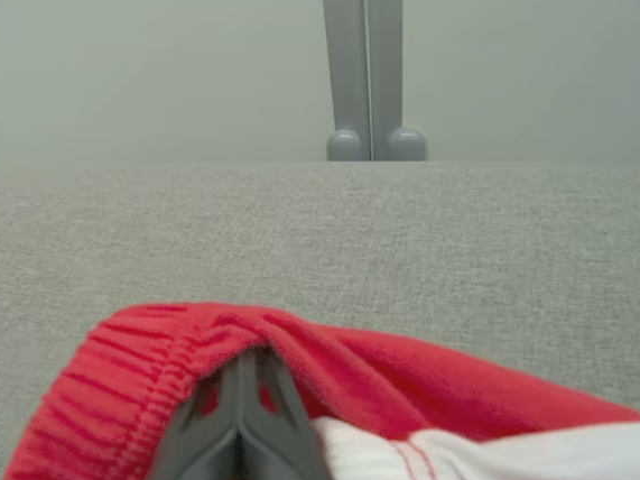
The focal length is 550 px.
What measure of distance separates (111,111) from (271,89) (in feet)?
0.717

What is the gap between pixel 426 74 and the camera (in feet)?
1.887

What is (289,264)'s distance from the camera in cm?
23.7

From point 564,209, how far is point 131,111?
1.825 feet

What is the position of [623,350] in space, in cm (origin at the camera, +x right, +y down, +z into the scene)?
(9.3, 3.5, 18.5)

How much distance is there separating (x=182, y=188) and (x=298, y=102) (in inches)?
13.26

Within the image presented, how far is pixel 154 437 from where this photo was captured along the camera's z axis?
8.3 centimetres

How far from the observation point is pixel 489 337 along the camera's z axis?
19.3 cm

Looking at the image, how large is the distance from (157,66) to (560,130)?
1.390 feet

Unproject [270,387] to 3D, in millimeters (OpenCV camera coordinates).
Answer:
(-8, 24, 88)

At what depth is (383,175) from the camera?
0.312 m

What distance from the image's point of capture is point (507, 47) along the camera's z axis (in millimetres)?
546

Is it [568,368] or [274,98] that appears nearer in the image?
[568,368]

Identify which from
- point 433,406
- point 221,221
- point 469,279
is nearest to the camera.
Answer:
point 433,406

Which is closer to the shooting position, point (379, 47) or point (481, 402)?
point (481, 402)

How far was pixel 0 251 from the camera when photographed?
0.272 m

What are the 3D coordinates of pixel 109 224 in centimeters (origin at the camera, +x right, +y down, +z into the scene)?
(-11.2, -0.9, 28.4)

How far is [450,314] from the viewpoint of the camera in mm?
204

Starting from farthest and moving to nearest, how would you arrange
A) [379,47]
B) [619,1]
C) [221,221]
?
[379,47]
[619,1]
[221,221]

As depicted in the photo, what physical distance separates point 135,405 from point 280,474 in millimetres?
30

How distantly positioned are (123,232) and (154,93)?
0.429m

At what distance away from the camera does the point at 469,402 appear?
11.9 centimetres

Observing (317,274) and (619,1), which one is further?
(619,1)
